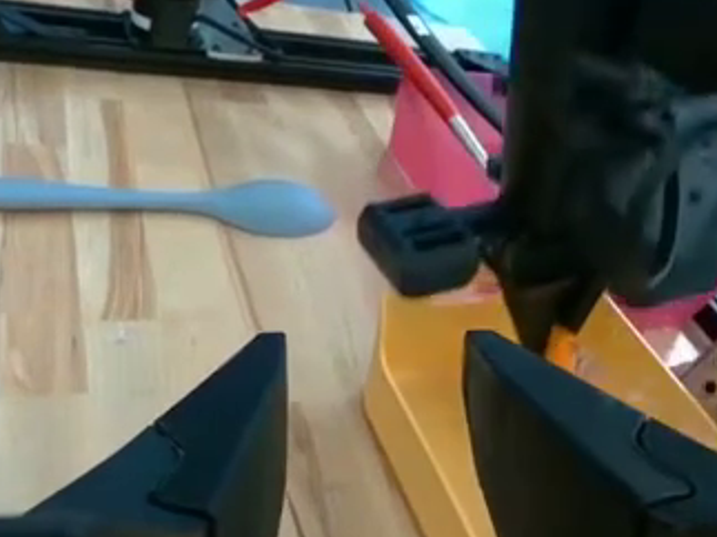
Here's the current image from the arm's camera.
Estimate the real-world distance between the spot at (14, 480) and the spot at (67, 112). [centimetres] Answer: approximately 31 cm
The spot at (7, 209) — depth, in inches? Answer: approximately 17 in
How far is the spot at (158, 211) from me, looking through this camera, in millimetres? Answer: approximately 474 mm
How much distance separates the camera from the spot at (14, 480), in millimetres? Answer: approximately 311 mm
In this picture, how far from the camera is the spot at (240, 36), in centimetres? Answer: approximately 64 cm
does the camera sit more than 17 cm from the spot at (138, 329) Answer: yep
